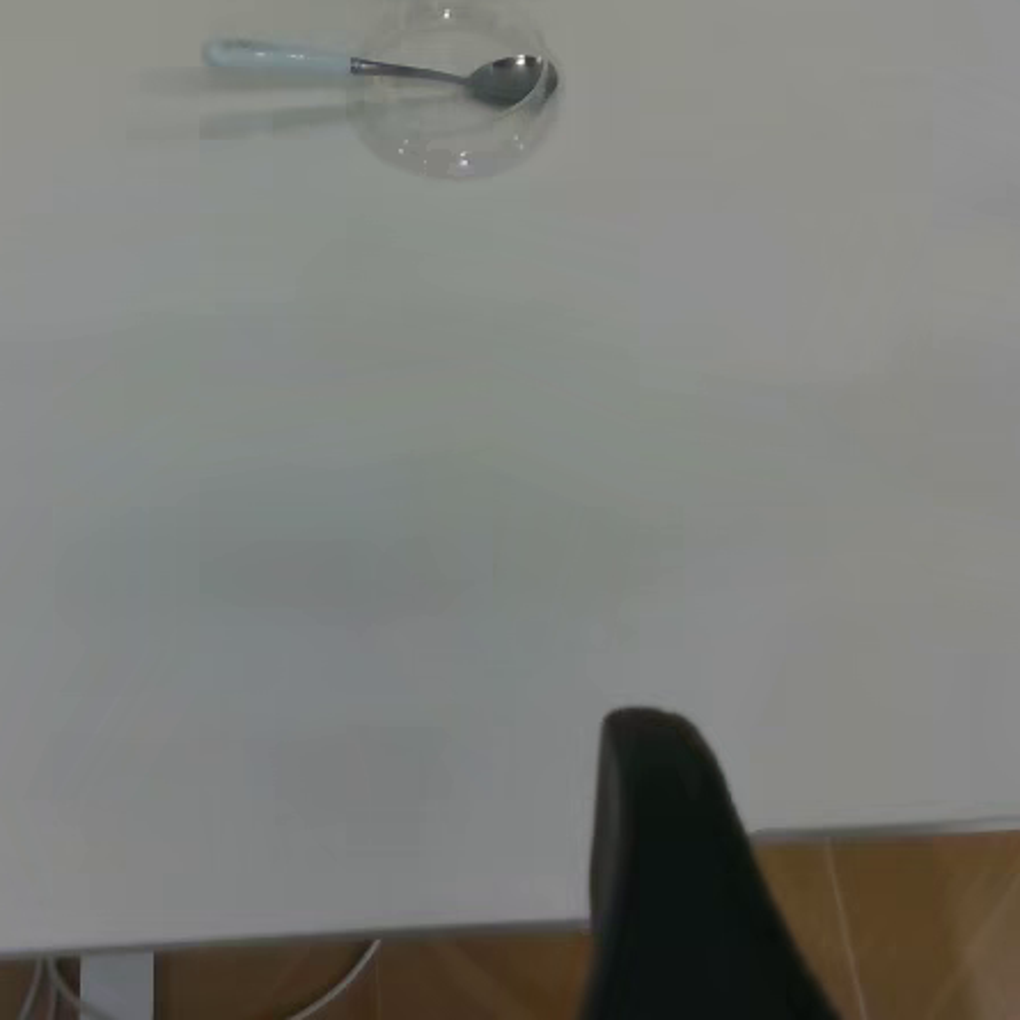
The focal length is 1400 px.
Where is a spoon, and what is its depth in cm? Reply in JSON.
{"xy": [500, 81], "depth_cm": 58.8}
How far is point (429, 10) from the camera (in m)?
0.608
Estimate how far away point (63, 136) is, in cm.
58.1
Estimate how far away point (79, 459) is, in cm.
51.8
